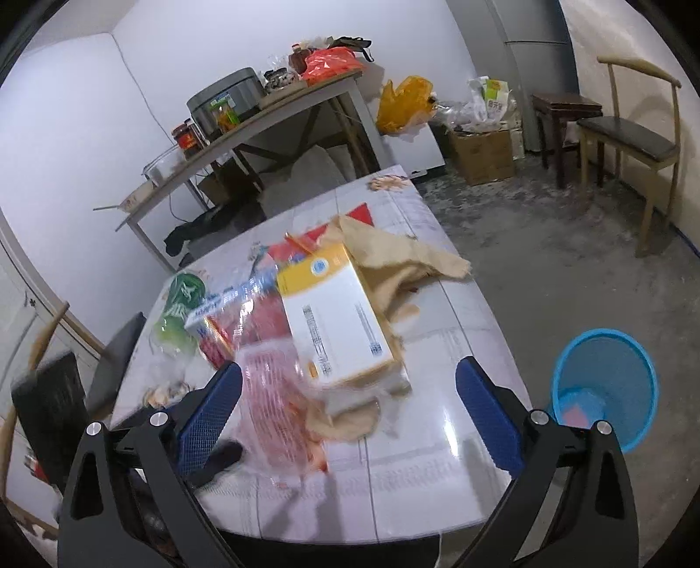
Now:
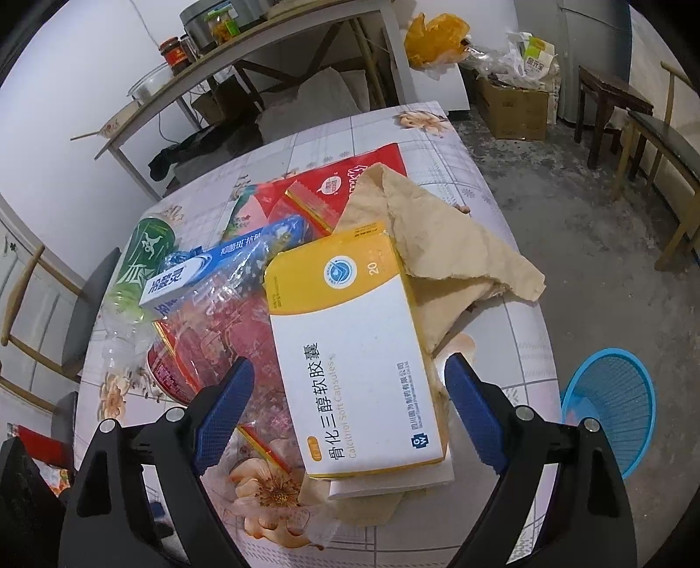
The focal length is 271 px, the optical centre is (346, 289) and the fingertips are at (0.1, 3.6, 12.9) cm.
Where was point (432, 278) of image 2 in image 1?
[374, 267]
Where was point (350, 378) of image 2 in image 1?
[329, 319]
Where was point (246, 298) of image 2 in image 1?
[268, 295]
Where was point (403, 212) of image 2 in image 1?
[353, 236]
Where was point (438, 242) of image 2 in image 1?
[376, 249]
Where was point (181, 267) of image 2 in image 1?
[219, 297]
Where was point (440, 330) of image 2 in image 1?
[387, 297]
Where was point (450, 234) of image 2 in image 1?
[384, 243]
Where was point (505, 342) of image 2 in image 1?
[443, 305]
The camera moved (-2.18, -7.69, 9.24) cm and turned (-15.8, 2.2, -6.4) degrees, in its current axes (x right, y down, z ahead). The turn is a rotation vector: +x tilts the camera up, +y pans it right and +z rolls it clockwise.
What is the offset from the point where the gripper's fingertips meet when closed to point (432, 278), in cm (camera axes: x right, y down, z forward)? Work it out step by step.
In image 1: (374, 267)
Lens distortion: small
Without the rotation = (374, 267) rotated by (15.8, -2.2, 6.4) degrees = (372, 191)
Shift in y = 191 − 278 = -87 px
Pixels from centre = 191 − 289 = -98 px
Depth = (focal length × move down − pixels from centre × move ahead) ÷ shift = (271 × (-7.69) − (-98) × 9.24) ÷ (-87) = (-2083.99 − (-905.52)) ÷ (-87) = -1178.47 ÷ (-87) = 13.5 cm
Right of the camera ≈ 4.4 cm
Down from the camera ≈ -0.6 cm
From the fingertips = (right, down, depth) − fingertips = (4.4, -0.6, 13.5) − (0.1, 3.6, 12.9) = (4.3, -4.2, 0.6) cm
Between the fingers? no
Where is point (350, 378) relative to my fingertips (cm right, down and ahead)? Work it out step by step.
In image 1: (329, 319)
Lens distortion: small
Without the rotation = (329, 319) rotated by (15.8, -2.2, 6.4) degrees = (319, 241)
Shift in y = 241 − 378 = -137 px
Pixels from centre = 241 − 289 = -48 px
Depth = (focal length × move down − pixels from centre × move ahead) ÷ shift = (271 × (-7.69) − (-48) × 9.24) ÷ (-137) = (-2083.99 − (-443.52)) ÷ (-137) = -1640.47 ÷ (-137) = 12.0 cm
Right of the camera ≈ 0.2 cm
Down from the camera ≈ 4.1 cm
From the fingertips = (right, down, depth) − fingertips = (0.2, 4.1, 12.0) − (0.1, 3.6, 12.9) = (0.1, 0.5, -0.9) cm
Between the fingers? yes
